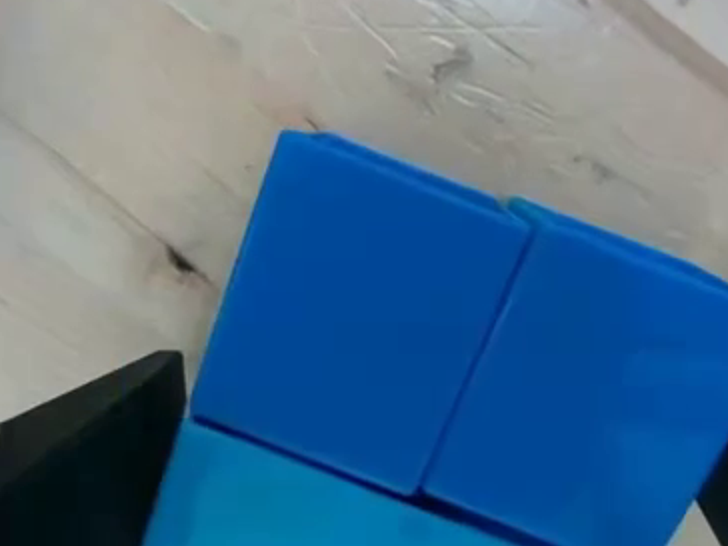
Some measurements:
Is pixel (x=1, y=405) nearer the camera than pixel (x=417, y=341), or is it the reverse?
It looks like pixel (x=417, y=341) is nearer.
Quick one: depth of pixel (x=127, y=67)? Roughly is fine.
Its depth is about 10 centimetres.
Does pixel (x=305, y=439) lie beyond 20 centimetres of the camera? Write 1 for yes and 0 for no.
0
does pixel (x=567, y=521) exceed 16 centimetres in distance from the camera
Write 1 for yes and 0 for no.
0
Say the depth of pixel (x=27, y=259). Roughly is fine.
About 11 centimetres from the camera.
